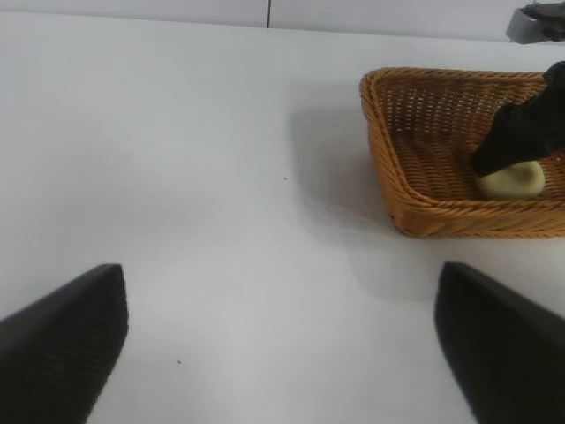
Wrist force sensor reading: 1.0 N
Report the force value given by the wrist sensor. 1.0 N
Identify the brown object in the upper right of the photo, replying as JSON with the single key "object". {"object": "basket"}
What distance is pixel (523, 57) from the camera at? 27.6 in
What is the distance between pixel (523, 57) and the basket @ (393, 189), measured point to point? 18.2 in
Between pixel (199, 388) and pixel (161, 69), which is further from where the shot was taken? pixel (161, 69)
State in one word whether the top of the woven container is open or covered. Open
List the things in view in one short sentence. A brown woven basket with a pale rounded object in it, a black robotic gripper reaching in, a white surface, and two dark blurry shapes at the lower corners are in view.
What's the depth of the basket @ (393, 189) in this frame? 15.3 in
